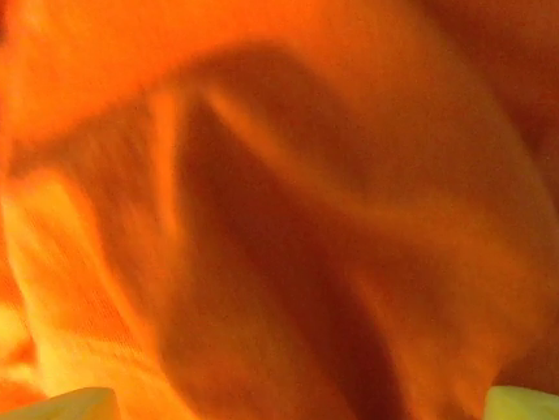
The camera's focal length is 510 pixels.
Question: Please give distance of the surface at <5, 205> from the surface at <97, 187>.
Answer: The distance from the surface at <5, 205> to the surface at <97, 187> is 23 millimetres.

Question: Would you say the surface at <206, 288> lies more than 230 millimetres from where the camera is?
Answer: no

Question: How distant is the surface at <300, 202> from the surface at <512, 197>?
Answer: Measured in 3D, the distance from the surface at <512, 197> to the surface at <300, 202> is 40 millimetres.

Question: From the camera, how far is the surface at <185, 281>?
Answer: The distance between the lens and the surface at <185, 281> is 100 millimetres.

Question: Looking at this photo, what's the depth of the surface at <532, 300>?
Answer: The estimated depth of the surface at <532, 300> from the camera is 90 millimetres.

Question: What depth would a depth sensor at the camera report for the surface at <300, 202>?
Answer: The surface at <300, 202> appears at a camera distance of 103 millimetres.

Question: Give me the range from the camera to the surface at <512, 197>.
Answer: In this image, the depth of the surface at <512, 197> is roughly 92 millimetres.

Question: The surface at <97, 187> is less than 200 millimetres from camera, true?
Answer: yes

